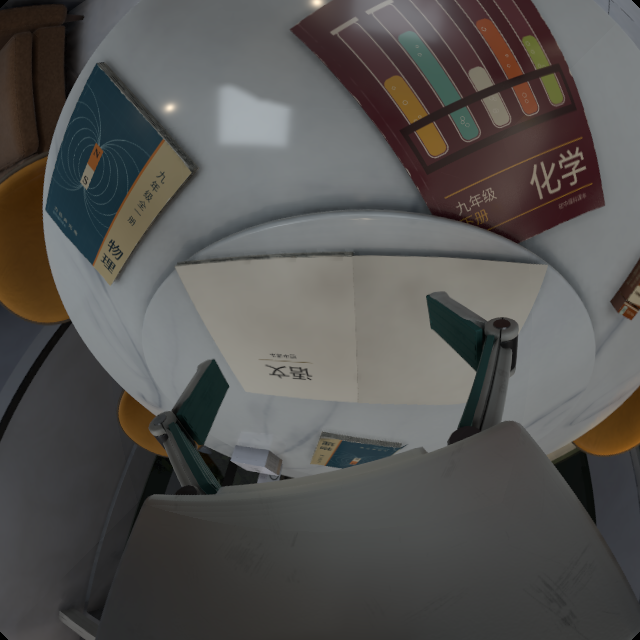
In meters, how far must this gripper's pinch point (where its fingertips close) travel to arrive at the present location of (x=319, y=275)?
0.093

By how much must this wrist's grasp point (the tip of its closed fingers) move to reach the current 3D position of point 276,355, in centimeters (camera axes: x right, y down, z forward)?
(-5.8, 3.1, 17.6)

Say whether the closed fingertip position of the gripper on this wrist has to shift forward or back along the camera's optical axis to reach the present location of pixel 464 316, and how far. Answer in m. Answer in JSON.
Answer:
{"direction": "back", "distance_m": 0.051}

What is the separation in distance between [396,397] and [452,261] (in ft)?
0.774

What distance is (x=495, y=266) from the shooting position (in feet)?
0.666

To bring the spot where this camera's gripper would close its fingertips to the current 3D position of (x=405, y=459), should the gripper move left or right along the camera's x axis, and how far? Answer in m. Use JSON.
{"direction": "right", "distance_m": 0.018}

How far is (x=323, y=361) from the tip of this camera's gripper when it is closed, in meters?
0.173

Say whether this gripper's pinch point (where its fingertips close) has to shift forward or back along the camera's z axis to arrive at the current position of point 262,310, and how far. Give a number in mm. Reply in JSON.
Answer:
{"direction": "forward", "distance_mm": 120}

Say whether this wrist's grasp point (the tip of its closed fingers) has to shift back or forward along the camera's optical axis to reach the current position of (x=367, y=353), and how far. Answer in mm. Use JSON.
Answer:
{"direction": "forward", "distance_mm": 143}

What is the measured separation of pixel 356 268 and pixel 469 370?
0.211 meters

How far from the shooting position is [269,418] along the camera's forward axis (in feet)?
1.745

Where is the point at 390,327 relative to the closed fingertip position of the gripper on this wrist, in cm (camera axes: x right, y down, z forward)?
(7.3, -0.8, 10.6)

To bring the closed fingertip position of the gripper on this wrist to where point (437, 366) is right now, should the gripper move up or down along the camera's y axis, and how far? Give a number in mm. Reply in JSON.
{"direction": "down", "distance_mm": 43}

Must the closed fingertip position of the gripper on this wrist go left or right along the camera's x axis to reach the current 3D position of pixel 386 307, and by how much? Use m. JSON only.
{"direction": "right", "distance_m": 0.064}

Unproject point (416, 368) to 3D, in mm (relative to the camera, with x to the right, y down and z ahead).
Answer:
(122, 61, 322)

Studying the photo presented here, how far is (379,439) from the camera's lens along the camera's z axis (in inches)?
20.85

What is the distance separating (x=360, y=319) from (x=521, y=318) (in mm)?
182

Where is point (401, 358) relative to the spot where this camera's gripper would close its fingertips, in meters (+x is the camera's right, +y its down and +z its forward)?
(0.097, 0.031, 0.140)

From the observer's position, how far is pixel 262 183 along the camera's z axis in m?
0.217

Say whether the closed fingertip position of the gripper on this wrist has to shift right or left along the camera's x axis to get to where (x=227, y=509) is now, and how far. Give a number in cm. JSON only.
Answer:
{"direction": "left", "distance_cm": 2.1}
